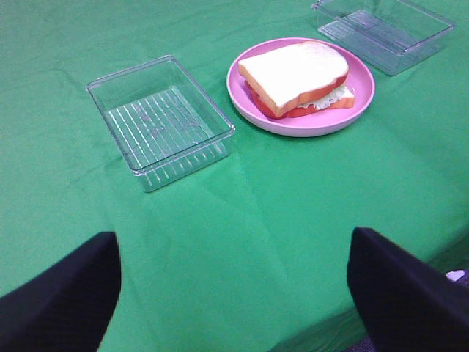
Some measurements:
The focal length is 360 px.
<question>need width of the sandwich</question>
<answer>140mm</answer>
<question>What's the distance between the sandwich at (295, 80) and the pink plate at (326, 121)?</question>
<answer>71mm</answer>
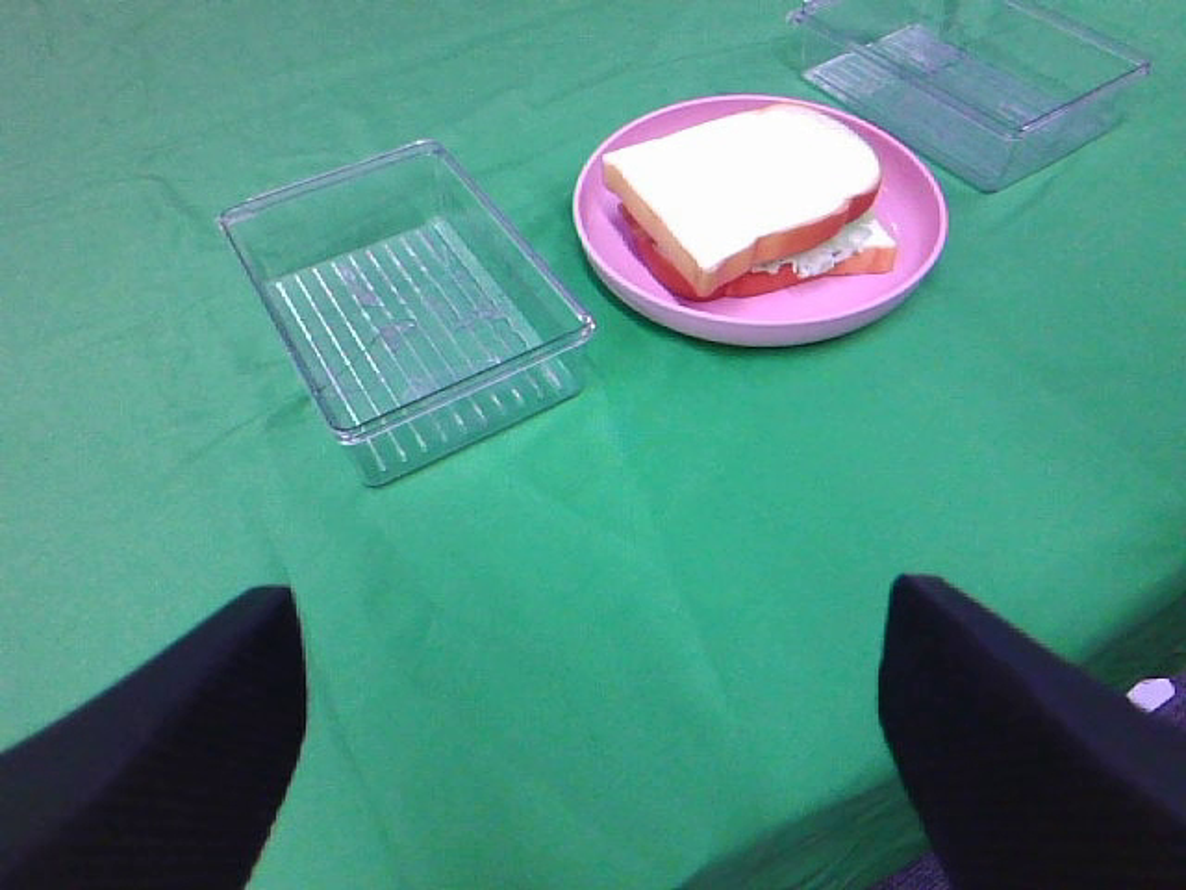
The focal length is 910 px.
<question>What's the distance between the pink plate at (825, 306) and the sandwich at (747, 203)?</question>
<answer>71mm</answer>
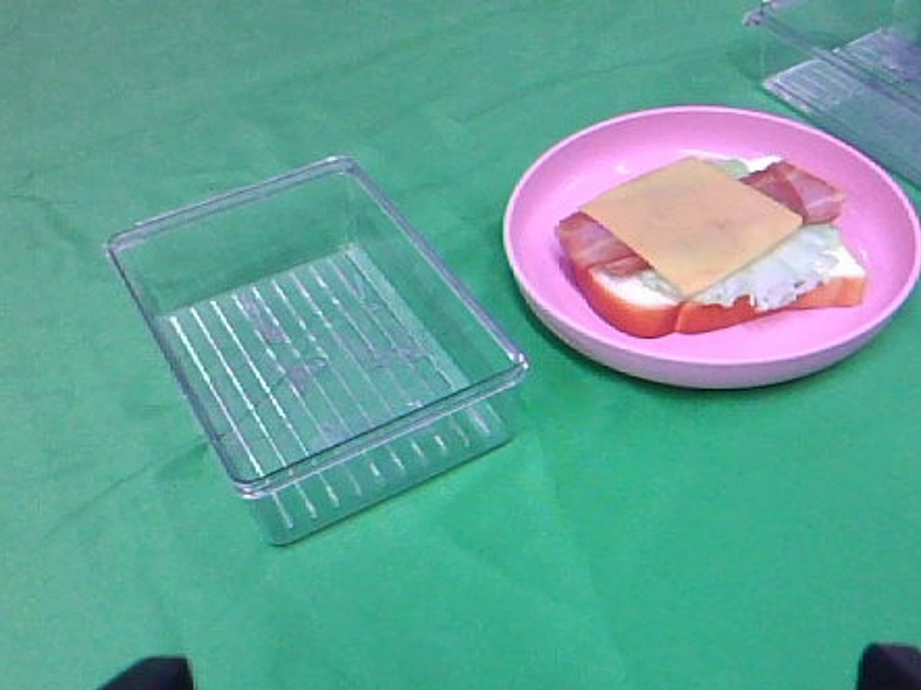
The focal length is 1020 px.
<question>What's the distance between the sandwich at (699, 244) and the pink plate at (786, 343)?</question>
<answer>66mm</answer>
